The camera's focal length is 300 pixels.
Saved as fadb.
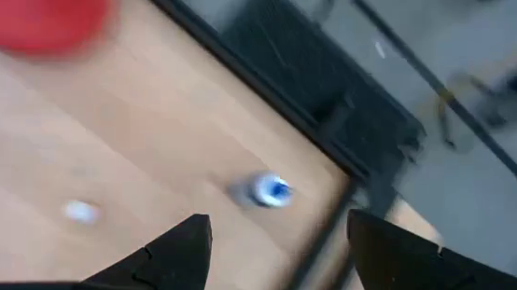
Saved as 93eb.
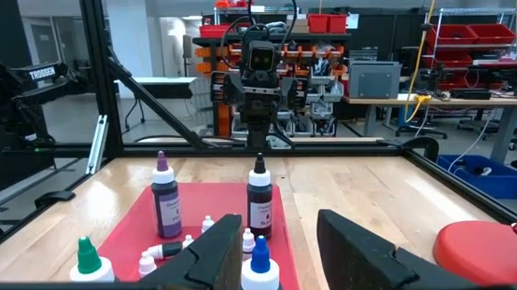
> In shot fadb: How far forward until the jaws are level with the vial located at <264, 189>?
The vial located at <264, 189>: 18.8 cm.
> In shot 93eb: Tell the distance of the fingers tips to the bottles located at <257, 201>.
I estimate 28.6 cm.
